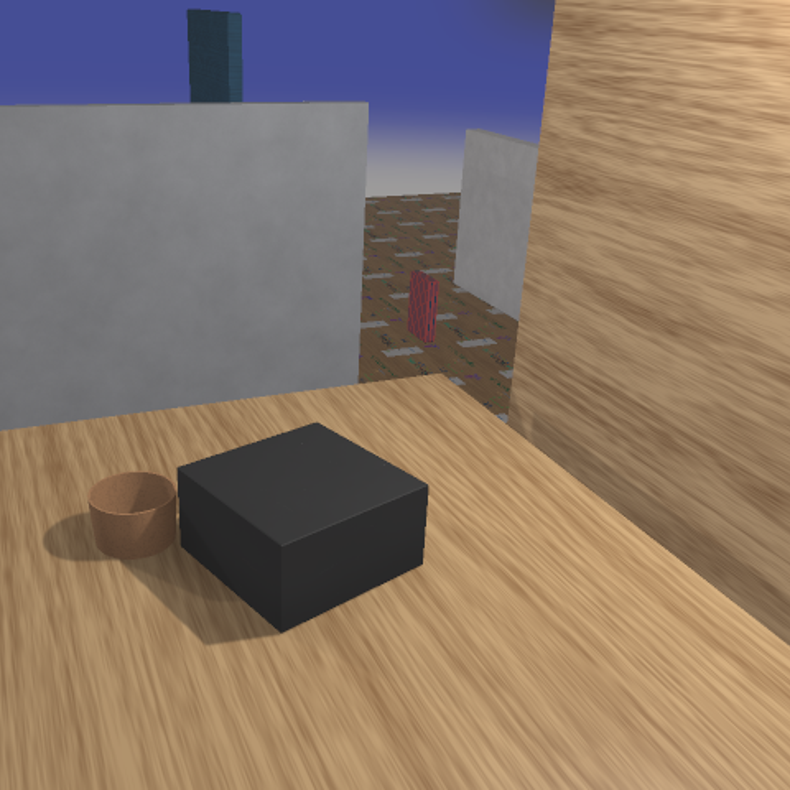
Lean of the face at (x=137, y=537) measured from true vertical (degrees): 4
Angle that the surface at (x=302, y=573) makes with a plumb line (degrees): 0
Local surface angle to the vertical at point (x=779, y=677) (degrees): 90
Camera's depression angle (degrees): 24
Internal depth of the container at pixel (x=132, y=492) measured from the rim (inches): 1.6
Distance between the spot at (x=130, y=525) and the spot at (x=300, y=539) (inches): 6.1
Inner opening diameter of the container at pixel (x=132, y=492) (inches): 2.6
